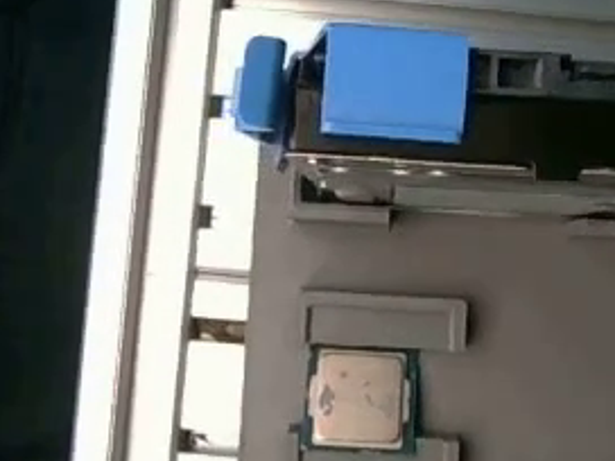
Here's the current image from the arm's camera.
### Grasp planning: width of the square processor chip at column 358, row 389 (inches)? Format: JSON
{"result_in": 1.4}

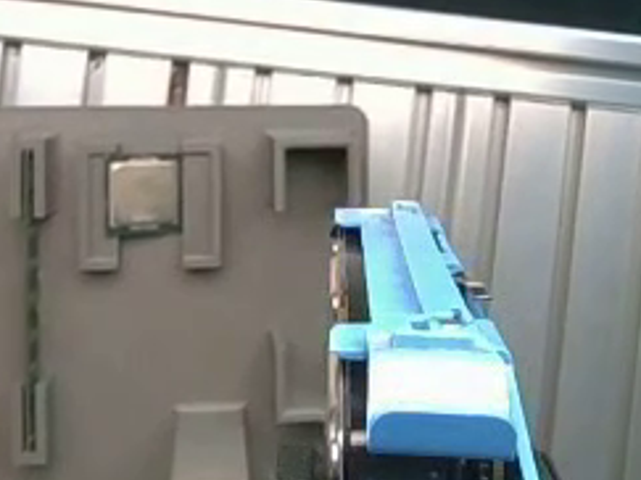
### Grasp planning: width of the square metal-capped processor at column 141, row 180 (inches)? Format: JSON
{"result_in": 1.2}

